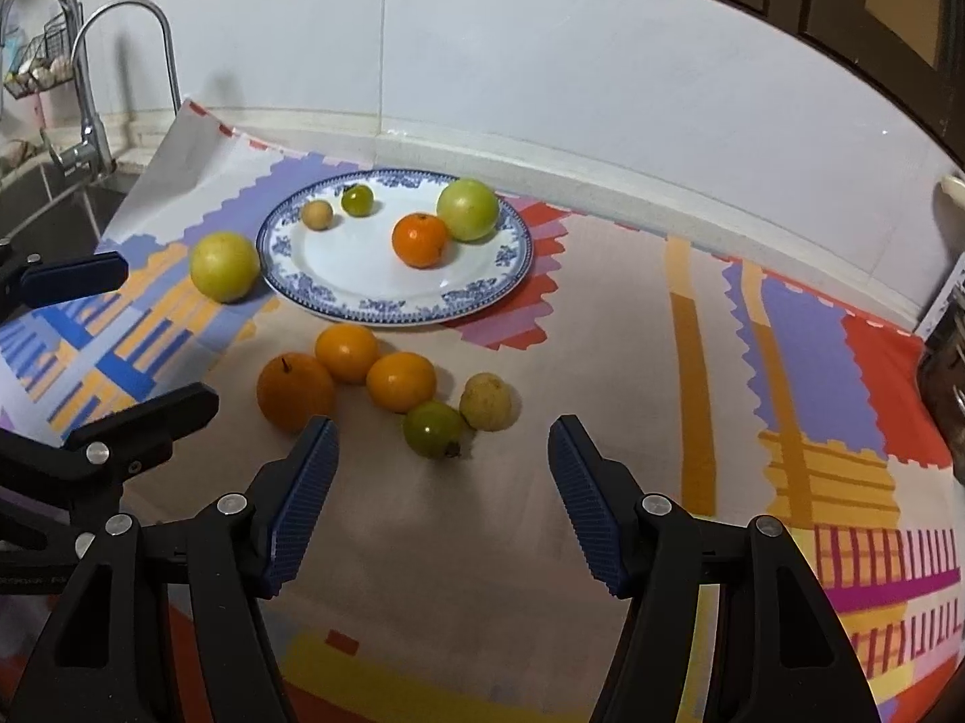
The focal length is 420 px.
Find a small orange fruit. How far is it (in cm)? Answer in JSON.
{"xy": [402, 380], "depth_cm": 20.1}
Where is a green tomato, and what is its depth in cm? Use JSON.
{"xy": [431, 425], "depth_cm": 18.6}
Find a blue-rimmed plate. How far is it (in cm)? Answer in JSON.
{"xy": [345, 273], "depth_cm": 29.5}
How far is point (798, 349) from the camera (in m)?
0.268
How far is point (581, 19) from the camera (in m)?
0.276
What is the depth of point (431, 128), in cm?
39.3
